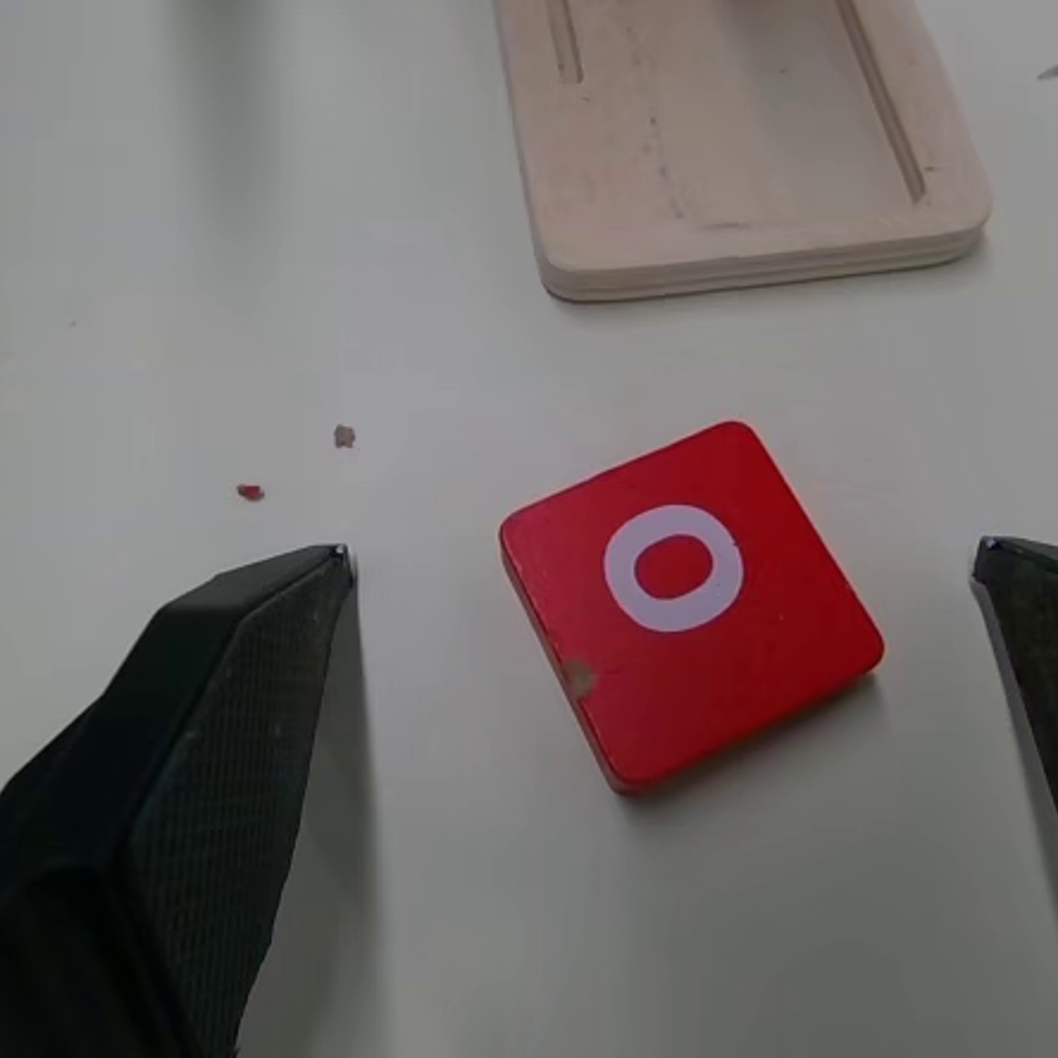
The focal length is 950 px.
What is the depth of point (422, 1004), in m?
0.092
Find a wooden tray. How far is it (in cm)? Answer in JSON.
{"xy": [742, 122], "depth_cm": 13.5}
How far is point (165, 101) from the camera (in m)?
0.139
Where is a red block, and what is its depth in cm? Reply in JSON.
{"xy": [694, 611], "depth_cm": 9.8}
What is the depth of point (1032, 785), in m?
0.100
